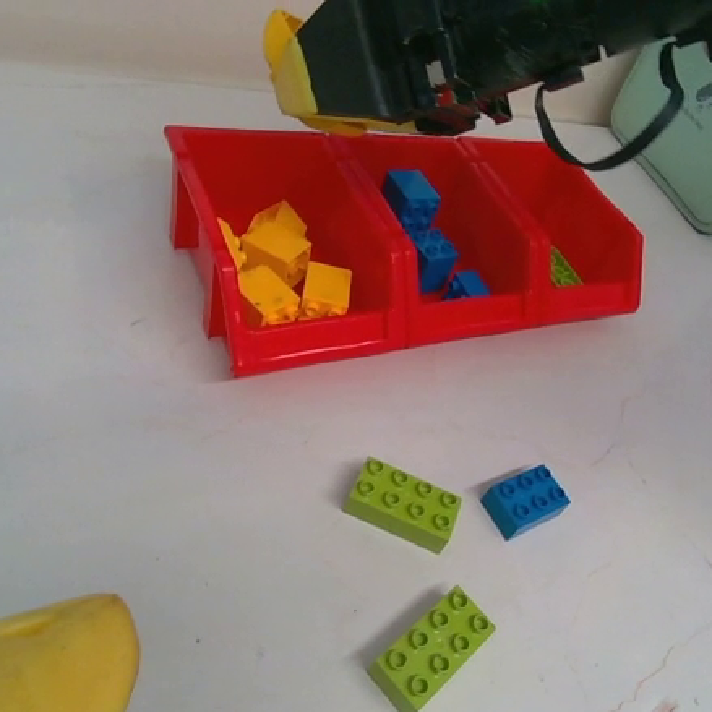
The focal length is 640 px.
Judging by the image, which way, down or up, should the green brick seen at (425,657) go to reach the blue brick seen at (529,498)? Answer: up
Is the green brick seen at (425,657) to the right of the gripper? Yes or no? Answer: No.
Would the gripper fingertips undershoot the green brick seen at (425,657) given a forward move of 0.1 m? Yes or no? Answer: Yes.
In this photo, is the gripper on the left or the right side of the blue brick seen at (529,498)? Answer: left
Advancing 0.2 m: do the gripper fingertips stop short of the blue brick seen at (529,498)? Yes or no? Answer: Yes.
